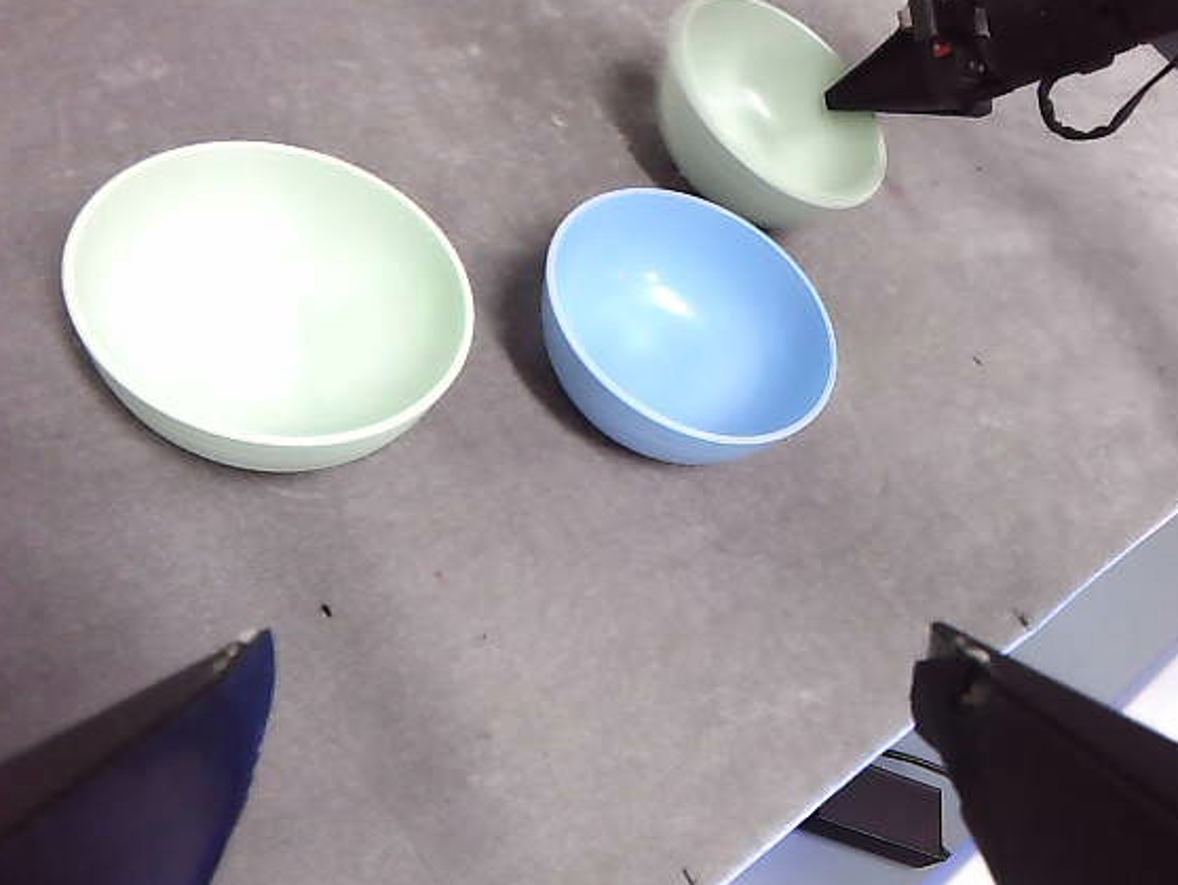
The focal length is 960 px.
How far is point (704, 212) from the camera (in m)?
0.464
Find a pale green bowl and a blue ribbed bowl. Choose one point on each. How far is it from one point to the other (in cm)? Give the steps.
Pale green bowl: pixel (267, 294), depth ≈ 39.7 cm
Blue ribbed bowl: pixel (691, 322), depth ≈ 47.8 cm
Difference across the image ≈ 18.3 cm
Depth difference = 47.8 - 39.7 = 8.1 cm
Distance = sqrt(difference across the image^2 + depth difference^2) = sqrt(18.3^2 + 8.1^2) = 20.0 cm
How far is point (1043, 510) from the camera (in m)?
0.517
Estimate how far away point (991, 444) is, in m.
0.530
